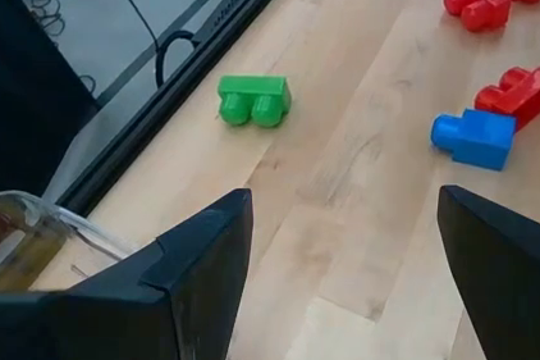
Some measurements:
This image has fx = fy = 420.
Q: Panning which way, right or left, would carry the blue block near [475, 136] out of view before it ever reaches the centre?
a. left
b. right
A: a
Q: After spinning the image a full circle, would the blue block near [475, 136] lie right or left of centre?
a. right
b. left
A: a
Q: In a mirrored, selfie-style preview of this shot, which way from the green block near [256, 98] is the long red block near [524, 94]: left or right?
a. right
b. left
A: b
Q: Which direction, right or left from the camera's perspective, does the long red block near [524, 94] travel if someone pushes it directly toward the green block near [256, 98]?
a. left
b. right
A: a
